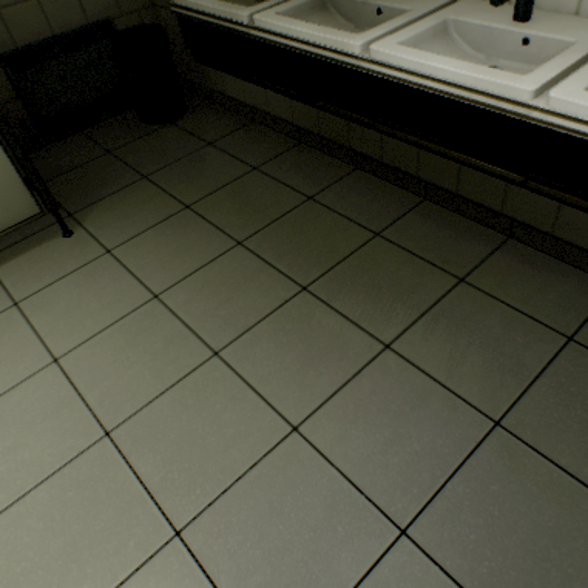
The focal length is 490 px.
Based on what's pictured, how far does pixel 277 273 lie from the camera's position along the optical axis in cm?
237

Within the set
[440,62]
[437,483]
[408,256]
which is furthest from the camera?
[408,256]

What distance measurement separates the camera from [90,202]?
3.03 m

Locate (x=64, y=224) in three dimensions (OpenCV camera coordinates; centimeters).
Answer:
(-125, -38, 277)

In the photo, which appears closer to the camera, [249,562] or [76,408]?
[249,562]

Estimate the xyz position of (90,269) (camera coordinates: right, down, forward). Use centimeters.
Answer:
(-104, -13, 259)

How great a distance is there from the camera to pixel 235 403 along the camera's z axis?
6.23ft

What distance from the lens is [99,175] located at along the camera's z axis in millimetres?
3253

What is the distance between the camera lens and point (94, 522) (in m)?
1.66

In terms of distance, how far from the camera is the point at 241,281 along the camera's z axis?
2365 mm

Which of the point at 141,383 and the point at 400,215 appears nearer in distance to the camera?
the point at 141,383

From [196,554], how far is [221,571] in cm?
10

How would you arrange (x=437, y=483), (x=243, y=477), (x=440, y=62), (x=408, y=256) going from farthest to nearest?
(x=408, y=256)
(x=243, y=477)
(x=437, y=483)
(x=440, y=62)

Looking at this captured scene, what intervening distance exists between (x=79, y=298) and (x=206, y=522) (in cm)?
133

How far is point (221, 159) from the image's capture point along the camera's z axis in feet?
10.5

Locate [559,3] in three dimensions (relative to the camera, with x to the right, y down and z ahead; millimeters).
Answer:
(900, -981, 1619)

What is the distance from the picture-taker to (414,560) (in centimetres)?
143

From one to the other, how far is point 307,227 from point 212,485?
138 cm

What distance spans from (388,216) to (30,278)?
187 cm

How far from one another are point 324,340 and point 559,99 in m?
1.20

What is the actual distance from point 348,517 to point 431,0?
1887mm

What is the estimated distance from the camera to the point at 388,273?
2.26 metres
